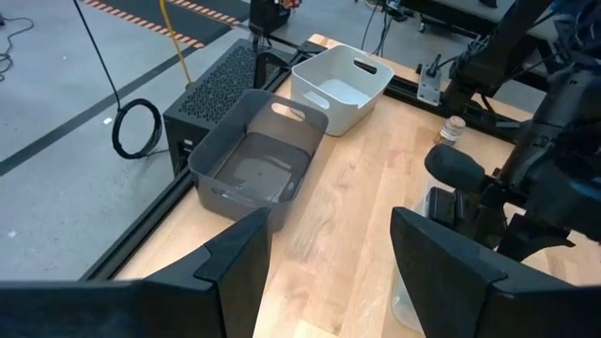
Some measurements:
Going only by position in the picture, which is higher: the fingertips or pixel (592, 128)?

Pixel (592, 128)

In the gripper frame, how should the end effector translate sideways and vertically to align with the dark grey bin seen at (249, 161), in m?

Left: 0.097 m and down: 0.094 m

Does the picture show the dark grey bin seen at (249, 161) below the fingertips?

No

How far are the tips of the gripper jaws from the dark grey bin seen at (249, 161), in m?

About 0.391 m

